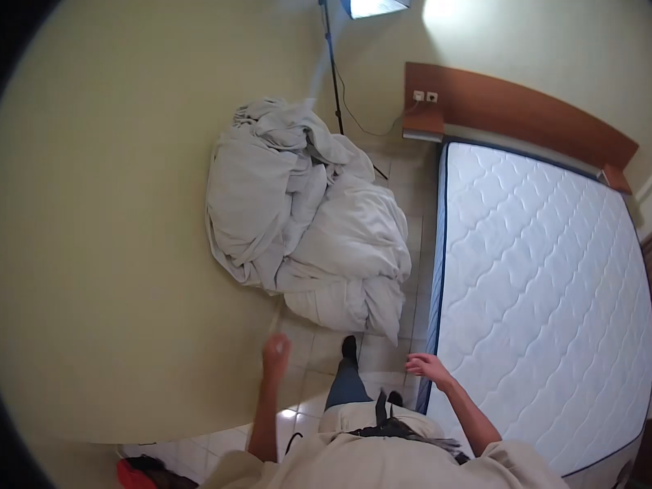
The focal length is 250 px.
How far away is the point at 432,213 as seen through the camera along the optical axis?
1.930m

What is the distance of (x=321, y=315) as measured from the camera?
0.992 m

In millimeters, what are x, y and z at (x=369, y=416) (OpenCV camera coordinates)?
(88, 400, 475)

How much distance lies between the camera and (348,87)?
1.491 m

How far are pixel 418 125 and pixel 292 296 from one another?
1570 millimetres

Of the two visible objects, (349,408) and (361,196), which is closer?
(349,408)

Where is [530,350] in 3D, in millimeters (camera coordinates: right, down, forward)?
(925, 495, 785)

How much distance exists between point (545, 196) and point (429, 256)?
1.022m

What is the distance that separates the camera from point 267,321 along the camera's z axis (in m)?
1.522

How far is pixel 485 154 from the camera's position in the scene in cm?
138.3

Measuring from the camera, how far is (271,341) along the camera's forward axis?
2.003ft

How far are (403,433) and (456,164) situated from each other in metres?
1.445

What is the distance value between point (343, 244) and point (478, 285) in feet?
2.210

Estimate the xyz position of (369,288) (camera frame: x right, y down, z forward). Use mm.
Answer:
(174, 179, 990)

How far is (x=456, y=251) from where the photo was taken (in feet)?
3.626

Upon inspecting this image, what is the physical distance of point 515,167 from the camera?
132.5 cm

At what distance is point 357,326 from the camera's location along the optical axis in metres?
1.027

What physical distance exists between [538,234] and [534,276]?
308mm

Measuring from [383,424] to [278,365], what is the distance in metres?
0.282
